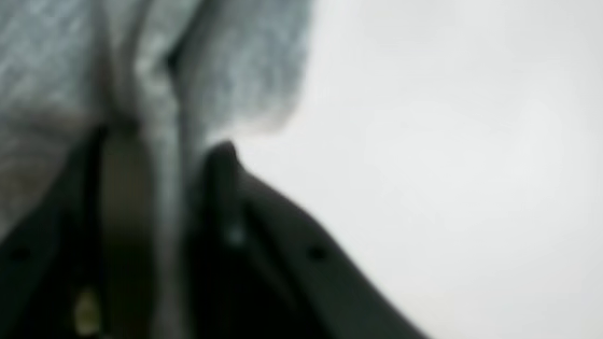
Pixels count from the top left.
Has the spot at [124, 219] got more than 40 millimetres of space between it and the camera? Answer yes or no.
yes
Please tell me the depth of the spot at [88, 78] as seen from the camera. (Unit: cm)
11.0 centimetres
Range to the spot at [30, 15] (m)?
0.106 metres
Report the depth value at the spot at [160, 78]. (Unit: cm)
10.4 centimetres
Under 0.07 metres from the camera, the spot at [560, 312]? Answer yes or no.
no
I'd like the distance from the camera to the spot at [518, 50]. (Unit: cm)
11.9 centimetres
